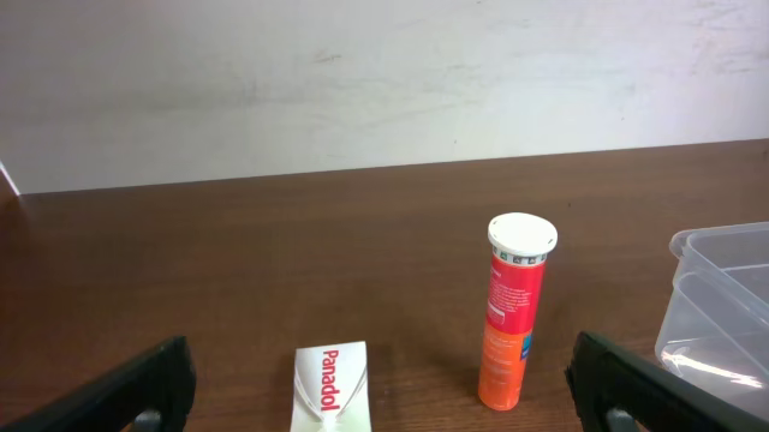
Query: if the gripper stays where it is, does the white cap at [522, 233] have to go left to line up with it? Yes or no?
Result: Yes.
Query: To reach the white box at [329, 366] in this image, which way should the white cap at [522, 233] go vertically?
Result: Down.
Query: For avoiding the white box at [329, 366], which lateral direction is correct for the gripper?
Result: Right.
